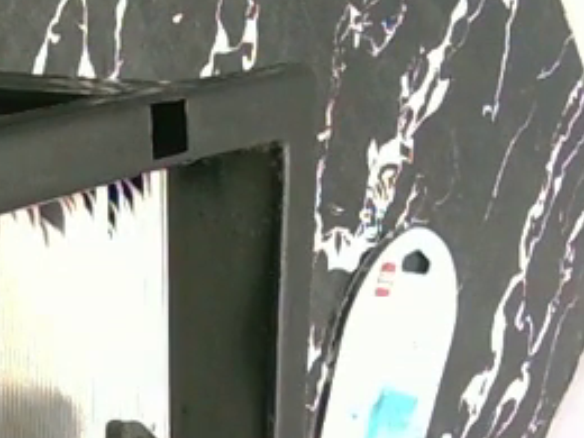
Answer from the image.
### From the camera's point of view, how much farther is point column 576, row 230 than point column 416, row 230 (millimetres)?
134 millimetres.

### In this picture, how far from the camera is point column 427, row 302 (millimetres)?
374 millimetres.

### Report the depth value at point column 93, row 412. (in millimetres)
147 millimetres.

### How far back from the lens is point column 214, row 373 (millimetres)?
161 millimetres.

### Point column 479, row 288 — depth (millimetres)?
415 millimetres.

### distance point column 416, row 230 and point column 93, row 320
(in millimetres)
227 millimetres.

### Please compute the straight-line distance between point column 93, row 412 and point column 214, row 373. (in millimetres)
23 millimetres.

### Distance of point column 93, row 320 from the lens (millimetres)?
143 millimetres.

